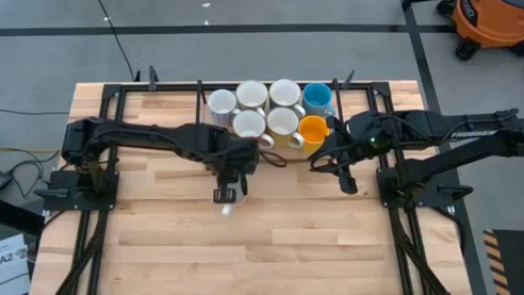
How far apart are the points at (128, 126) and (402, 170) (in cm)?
70.8
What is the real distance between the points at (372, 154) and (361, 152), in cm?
2.6
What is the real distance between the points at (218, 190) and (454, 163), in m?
0.576
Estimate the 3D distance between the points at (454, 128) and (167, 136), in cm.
56.9
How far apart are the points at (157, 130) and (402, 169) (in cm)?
65.3
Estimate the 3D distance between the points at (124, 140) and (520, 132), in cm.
77.6
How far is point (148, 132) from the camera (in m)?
0.676
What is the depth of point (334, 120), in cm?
78.7
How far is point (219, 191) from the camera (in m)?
0.825
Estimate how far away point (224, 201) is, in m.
0.814
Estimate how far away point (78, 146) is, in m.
0.676
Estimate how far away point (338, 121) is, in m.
0.798
